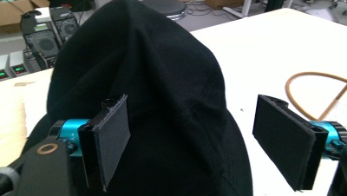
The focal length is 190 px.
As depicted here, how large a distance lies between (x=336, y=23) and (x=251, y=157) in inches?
25.93

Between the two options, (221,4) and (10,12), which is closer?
(10,12)

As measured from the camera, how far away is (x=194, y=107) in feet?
0.449

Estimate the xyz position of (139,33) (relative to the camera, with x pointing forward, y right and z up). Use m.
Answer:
(0.121, -0.022, 0.042)

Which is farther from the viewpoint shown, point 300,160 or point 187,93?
point 187,93

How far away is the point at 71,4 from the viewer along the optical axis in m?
2.215

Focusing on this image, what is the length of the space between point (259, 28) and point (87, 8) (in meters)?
2.371

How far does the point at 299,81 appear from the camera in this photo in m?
0.366

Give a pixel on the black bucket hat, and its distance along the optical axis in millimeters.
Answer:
(141,80), 125 millimeters

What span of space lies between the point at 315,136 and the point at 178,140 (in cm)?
8.4

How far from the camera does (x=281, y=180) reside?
0.226 metres

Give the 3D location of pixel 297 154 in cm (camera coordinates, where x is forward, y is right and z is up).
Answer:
(7.2, 4.8, -2.2)

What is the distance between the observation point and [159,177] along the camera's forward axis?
136 mm

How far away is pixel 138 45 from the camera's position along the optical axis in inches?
4.76

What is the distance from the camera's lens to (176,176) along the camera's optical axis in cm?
13.5

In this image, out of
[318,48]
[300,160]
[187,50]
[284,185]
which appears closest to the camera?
[300,160]

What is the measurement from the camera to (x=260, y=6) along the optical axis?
2.575 metres

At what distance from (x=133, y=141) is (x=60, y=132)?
0.056 meters
